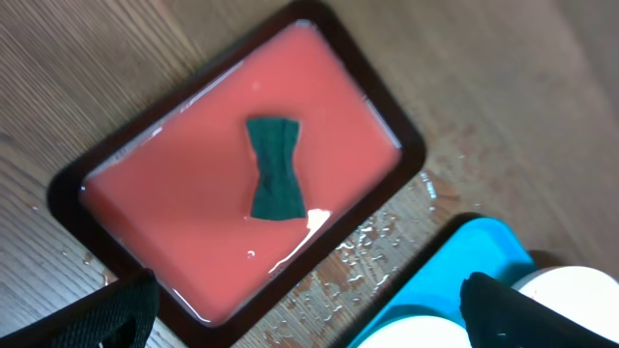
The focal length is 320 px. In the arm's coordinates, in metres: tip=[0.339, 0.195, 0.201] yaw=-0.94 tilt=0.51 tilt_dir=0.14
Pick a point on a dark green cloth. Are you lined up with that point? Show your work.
Dark green cloth: pixel (278, 206)
Spot straight below the gripper: (253, 209)
Error right in the image ≈ 0.020 m
Error up in the image ≈ 0.004 m
Image right, in the arm's axes = (cos(yaw), sin(yaw)) = (cos(-0.94), sin(-0.94)) = (0.590, -0.808)
Image up, in the arm's axes = (-sin(yaw), cos(yaw)) = (0.808, 0.590)
Move = error right × image right + error up × image up = 0.020 × (0.590, -0.808) + 0.004 × (0.808, 0.590) = (0.015, -0.014) m
Goal = tip + move = (0.339, 0.195) + (0.015, -0.014) = (0.354, 0.181) m
Distance to move = √(0.015² + (-0.014)²) = 0.021 m
Lined up (within 0.02 m)? 0.021 ≥ 0.02, so no
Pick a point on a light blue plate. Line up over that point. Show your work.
Light blue plate: pixel (482, 249)
Spot straight below the gripper: (253, 209)
Error right in the image ≈ 0.258 m
Error up in the image ≈ -0.052 m
Image right, in the arm's axes = (cos(yaw), sin(yaw)) = (cos(-0.94), sin(-0.94)) = (0.590, -0.808)
Image up, in the arm's axes = (-sin(yaw), cos(yaw)) = (0.808, 0.590)
Move = error right × image right + error up × image up = 0.258 × (0.590, -0.808) + (-0.052) × (0.808, 0.590) = (0.110, -0.239) m
Goal = tip + move = (0.339, 0.195) + (0.110, -0.239) = (0.449, -0.044) m
Distance to move = √(0.110² + (-0.239)²) = 0.263 m
Lined up before the move (within 0.02 m)? 0.263 ≥ 0.02, so no
